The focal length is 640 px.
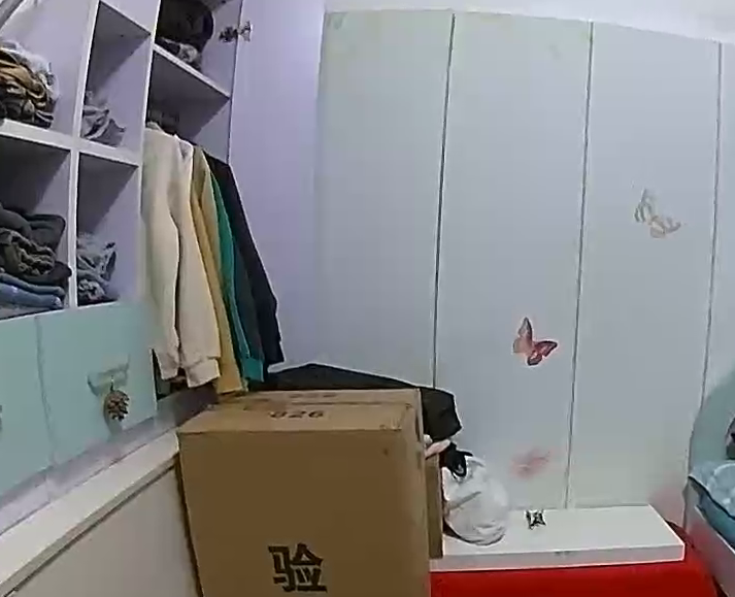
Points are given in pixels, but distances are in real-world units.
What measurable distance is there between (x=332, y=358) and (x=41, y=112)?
1.108 m

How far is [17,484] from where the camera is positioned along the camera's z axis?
83.5 centimetres

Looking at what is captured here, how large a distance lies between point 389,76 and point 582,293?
853mm

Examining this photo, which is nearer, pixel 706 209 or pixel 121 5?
pixel 121 5

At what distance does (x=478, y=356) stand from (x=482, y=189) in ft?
1.568

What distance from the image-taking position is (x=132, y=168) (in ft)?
4.182

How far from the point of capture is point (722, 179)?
165.3cm

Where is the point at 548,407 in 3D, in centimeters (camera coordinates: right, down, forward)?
(52.2, 31.3, 175.9)

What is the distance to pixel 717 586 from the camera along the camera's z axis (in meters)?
1.396

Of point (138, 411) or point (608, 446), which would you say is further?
point (608, 446)

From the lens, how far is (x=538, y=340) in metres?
1.757

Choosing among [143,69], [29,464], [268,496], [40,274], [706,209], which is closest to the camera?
[29,464]

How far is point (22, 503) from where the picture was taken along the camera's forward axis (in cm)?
84.8

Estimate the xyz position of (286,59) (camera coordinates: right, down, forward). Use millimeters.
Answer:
(-265, -695, 1754)

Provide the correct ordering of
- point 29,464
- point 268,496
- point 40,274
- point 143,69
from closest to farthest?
point 29,464
point 40,274
point 268,496
point 143,69

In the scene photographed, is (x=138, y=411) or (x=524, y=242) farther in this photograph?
(x=524, y=242)

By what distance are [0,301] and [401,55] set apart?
1325mm

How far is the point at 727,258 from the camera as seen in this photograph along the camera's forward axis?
1.657m

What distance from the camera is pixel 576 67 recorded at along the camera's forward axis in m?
1.715

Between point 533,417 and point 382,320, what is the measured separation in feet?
1.700

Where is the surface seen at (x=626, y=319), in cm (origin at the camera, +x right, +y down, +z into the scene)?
(73.7, 4.6, 171.6)

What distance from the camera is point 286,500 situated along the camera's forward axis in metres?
1.121

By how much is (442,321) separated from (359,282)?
10.40 inches
